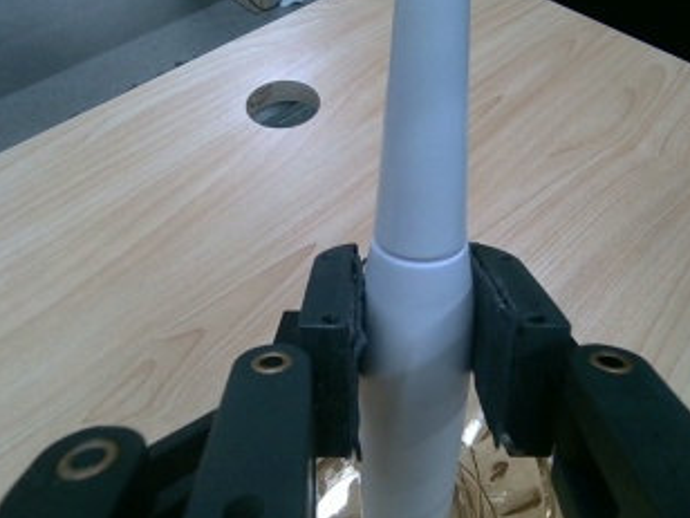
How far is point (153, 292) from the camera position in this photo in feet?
0.81

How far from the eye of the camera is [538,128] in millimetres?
311

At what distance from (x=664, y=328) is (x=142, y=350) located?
0.25 meters

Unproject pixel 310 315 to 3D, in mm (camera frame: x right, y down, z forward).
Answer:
(-6, 9, 79)

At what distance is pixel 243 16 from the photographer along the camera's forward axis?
4.914 ft

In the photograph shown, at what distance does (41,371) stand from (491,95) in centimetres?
30.8

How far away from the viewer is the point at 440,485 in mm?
109

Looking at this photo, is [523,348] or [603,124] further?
[603,124]

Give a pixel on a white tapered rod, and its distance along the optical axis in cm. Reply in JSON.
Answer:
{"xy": [415, 214], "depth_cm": 8.3}

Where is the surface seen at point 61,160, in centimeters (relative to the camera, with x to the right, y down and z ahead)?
(-17.3, -6.0, 30.2)

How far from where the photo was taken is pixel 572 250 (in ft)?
0.84

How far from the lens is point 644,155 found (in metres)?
0.30

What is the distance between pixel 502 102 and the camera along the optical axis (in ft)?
1.07

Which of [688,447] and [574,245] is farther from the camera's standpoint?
[574,245]

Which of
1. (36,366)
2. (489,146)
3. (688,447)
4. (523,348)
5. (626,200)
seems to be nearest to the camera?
(688,447)

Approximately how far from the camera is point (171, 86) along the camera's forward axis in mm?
342

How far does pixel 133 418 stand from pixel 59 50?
1546 millimetres

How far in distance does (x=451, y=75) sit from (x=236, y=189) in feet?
0.73
